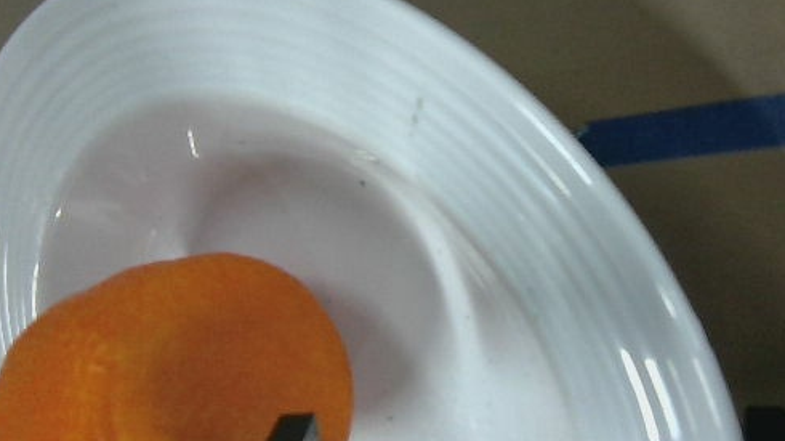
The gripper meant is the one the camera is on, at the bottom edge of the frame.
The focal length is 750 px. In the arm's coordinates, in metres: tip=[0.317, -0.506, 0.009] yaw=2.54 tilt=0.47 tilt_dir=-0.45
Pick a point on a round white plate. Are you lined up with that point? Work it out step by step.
Round white plate: pixel (201, 98)
Spot straight below the gripper: (530, 426)
Gap right in the picture: about -0.072 m
Gap up in the picture: about 0.072 m
Picture right, in the arm's axes = (cos(yaw), sin(yaw)) = (cos(2.54), sin(2.54)) = (-0.824, 0.566)
Picture up, in the arm's axes = (-sin(yaw), cos(yaw)) = (-0.566, -0.824)
Move = gap right * picture right + gap up * picture up = -0.072 * (-0.824, 0.566) + 0.072 * (-0.566, -0.824) = (0.019, -0.100) m
Target = tip + move = (0.317, -0.506) + (0.019, -0.100) = (0.336, -0.606) m
Distance to move = sqrt(0.019^2 + (-0.100)^2) = 0.102 m
Lined up (within 0.02 m)? 0.102 >= 0.02, so no
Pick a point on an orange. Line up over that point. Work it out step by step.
Orange: pixel (140, 398)
Spot straight below the gripper: (530, 426)
Gap right in the picture: about -0.055 m
Gap up in the picture: about 0.020 m
Picture right, in the arm's axes = (cos(yaw), sin(yaw)) = (cos(2.54), sin(2.54)) = (-0.824, 0.566)
Picture up, in the arm's axes = (-sin(yaw), cos(yaw)) = (-0.566, -0.824)
Move = gap right * picture right + gap up * picture up = -0.055 * (-0.824, 0.566) + 0.020 * (-0.566, -0.824) = (0.034, -0.048) m
Target = tip + move = (0.317, -0.506) + (0.034, -0.048) = (0.351, -0.554) m
Distance to move = sqrt(0.034^2 + (-0.048)^2) = 0.059 m
Lined up before the move (within 0.02 m)? 0.059 >= 0.02, so no
